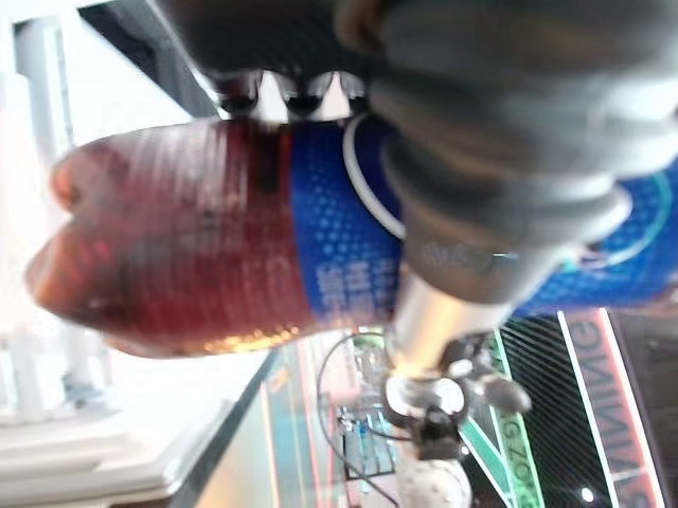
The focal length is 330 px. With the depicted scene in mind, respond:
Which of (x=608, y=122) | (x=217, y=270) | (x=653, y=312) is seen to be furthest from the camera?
(x=653, y=312)

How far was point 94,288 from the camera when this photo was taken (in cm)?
8.0

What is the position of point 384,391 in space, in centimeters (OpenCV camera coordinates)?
(3.2, 10.0, 27.9)

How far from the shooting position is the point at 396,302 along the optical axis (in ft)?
0.28

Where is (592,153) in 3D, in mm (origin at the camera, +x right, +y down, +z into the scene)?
(36, -18, 49)

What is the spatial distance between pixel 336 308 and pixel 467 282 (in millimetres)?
33

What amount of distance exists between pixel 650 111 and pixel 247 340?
89 mm

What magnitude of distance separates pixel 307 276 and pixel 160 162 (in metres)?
0.05

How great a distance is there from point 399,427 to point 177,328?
240 mm

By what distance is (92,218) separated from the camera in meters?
0.08

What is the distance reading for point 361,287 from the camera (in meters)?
0.08

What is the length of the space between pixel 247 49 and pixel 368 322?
6.8 centimetres

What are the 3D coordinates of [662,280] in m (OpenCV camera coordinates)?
(0.092, 0.002, 0.096)

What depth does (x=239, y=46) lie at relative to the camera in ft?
0.22

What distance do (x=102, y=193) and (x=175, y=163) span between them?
0.02 m

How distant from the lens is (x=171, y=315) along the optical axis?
0.08m

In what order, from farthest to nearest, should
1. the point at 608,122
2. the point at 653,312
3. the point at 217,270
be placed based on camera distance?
1. the point at 653,312
2. the point at 217,270
3. the point at 608,122

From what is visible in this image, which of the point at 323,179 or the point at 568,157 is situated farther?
the point at 323,179

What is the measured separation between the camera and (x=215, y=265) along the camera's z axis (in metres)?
0.08

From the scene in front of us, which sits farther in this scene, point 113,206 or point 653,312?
point 653,312

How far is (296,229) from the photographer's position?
0.253 ft

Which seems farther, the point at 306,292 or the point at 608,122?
the point at 306,292

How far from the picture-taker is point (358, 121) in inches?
3.12
